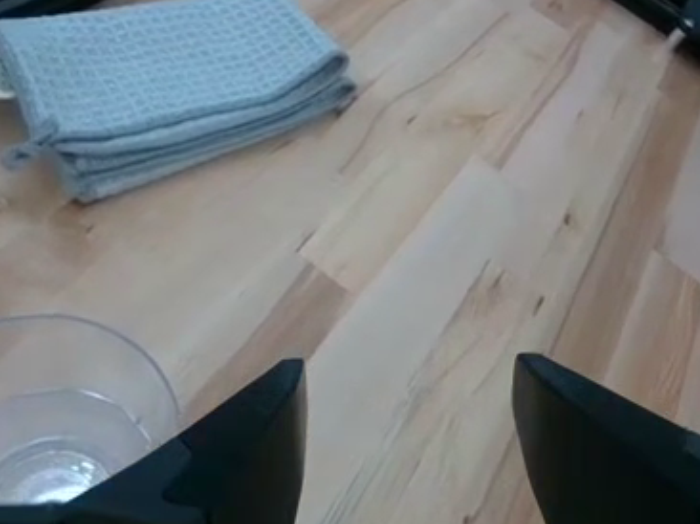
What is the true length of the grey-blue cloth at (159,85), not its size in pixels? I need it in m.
0.168 meters
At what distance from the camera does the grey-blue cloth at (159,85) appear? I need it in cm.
32.1 centimeters
